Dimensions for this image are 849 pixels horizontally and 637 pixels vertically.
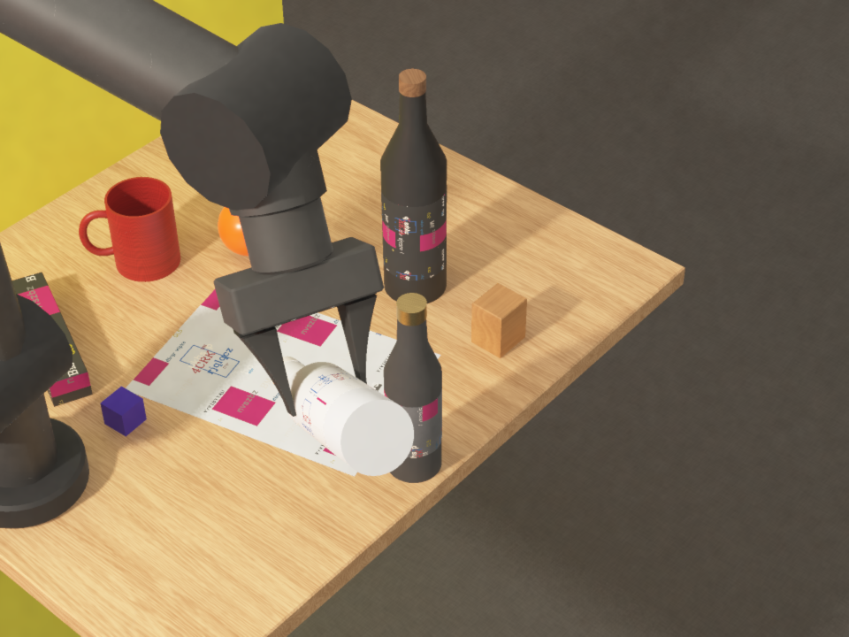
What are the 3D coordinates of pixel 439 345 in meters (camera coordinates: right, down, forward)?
(0.017, 0.031, 1.845)

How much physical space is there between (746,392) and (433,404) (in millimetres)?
1527

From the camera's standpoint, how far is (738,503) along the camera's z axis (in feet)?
9.23

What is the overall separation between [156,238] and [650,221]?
67.55 inches

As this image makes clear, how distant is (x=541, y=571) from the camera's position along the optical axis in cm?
270.6

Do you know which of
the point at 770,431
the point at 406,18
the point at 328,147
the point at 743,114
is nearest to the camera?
the point at 328,147

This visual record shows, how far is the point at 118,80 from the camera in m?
1.22

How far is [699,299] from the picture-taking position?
3.22m

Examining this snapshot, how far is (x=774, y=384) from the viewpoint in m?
3.04

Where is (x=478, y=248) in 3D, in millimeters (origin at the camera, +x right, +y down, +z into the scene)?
(67, -88, 1975)

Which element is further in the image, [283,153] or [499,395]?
[499,395]

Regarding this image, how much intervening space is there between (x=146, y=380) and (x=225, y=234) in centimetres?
22.7

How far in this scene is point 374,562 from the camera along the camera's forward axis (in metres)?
2.72

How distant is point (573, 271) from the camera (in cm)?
194.2

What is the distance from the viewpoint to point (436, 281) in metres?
1.89

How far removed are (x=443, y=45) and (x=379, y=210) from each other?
1.97 m

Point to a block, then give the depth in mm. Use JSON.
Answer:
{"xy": [123, 410], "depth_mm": 1723}
